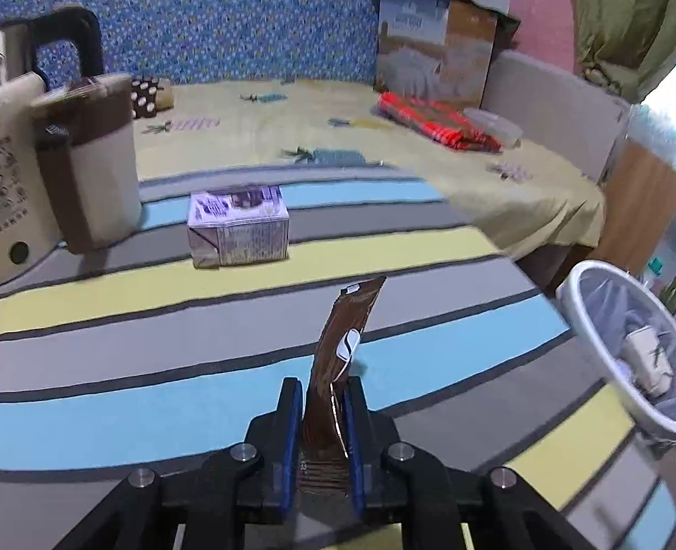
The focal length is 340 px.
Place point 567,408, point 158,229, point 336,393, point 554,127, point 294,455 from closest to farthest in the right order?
point 294,455 → point 336,393 → point 567,408 → point 158,229 → point 554,127

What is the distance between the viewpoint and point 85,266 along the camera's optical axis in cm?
20.9

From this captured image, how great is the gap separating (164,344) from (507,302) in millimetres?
250

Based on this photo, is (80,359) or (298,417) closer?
(298,417)

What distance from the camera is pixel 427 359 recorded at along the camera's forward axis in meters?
0.192

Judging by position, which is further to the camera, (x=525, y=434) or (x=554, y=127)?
(x=554, y=127)

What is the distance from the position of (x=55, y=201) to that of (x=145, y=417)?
14.7 centimetres

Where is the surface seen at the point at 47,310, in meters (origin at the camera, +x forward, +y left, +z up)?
(0.170, 0.205, -0.020)

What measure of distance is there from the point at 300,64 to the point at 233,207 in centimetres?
124.7

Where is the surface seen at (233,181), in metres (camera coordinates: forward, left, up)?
(0.331, 0.108, 0.100)

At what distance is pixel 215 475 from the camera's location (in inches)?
2.46

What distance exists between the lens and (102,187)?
192 millimetres

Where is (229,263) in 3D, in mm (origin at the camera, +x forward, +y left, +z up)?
(229, 77, 9)

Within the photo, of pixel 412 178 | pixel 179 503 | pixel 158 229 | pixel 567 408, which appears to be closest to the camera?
pixel 179 503

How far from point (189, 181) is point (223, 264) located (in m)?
0.153

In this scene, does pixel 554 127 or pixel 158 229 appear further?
pixel 554 127

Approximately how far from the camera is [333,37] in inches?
44.66

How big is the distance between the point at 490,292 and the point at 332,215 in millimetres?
152

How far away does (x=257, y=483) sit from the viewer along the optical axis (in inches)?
2.55

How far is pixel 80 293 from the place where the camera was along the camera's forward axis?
7.40 inches

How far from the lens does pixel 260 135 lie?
0.671 meters

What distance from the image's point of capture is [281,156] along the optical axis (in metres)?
0.584
